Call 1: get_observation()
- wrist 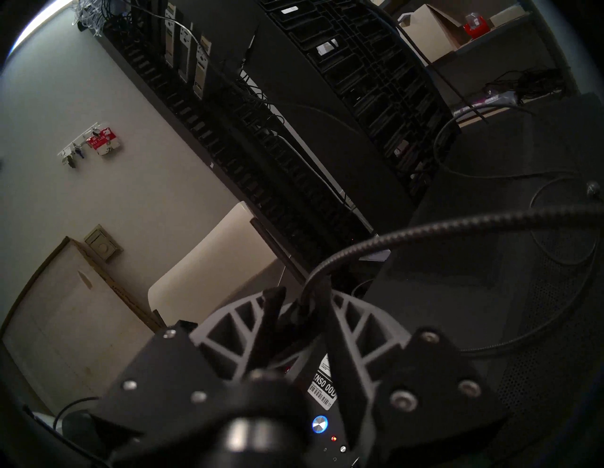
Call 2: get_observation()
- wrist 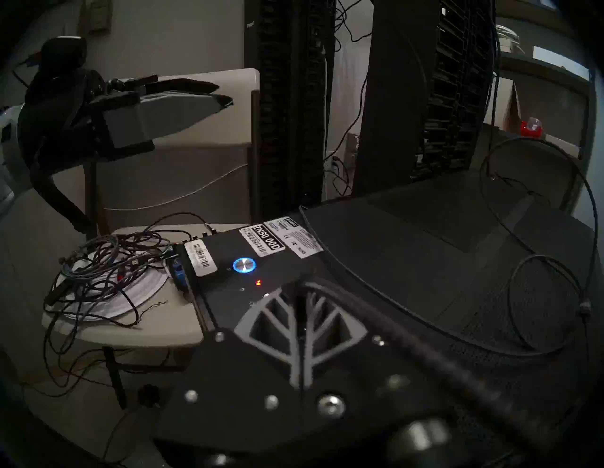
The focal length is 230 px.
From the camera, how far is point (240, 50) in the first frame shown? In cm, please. 37.7 cm
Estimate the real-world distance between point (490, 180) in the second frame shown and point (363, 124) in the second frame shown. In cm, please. 31.5 cm
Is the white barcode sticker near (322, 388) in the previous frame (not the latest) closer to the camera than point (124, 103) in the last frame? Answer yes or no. No
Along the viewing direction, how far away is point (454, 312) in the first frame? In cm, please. 19.9 cm
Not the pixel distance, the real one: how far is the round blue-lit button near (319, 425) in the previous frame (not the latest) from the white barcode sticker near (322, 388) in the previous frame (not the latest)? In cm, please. 3.8 cm
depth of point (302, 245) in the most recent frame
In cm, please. 20.7 cm
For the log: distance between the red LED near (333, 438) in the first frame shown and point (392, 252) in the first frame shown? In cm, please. 24.4 cm
